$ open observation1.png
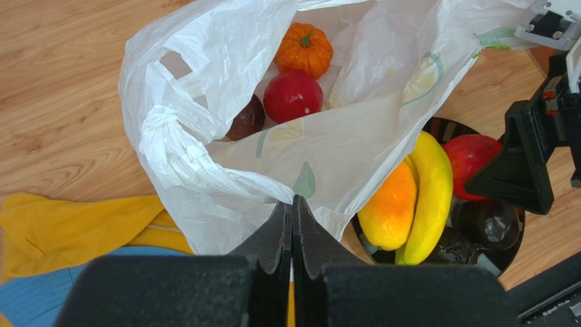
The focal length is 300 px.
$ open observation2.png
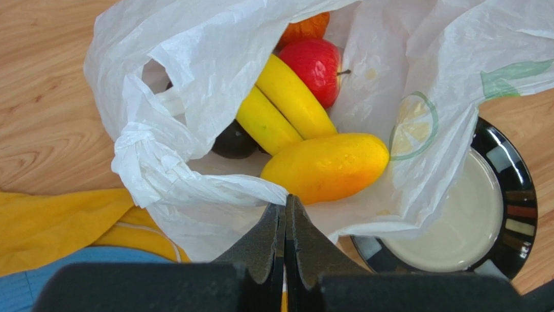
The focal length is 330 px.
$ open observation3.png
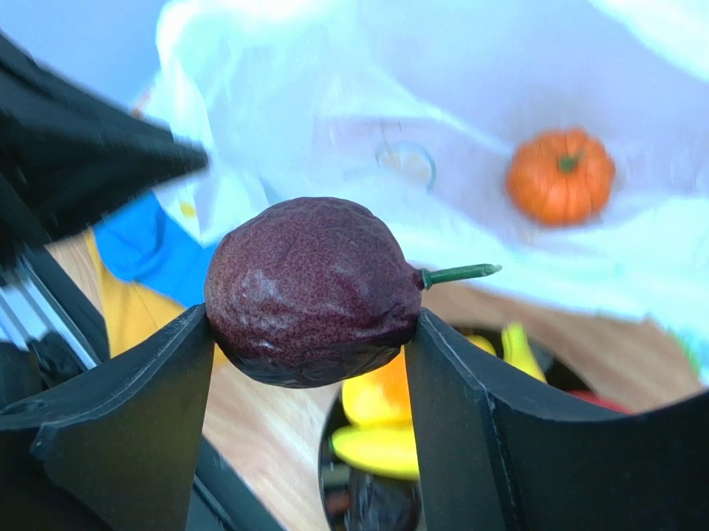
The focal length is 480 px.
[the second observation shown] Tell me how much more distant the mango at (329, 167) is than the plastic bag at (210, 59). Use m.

0.108

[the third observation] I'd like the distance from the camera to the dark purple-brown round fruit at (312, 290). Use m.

0.116

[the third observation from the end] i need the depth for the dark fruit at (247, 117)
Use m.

0.361

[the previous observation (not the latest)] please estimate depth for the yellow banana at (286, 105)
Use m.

0.309

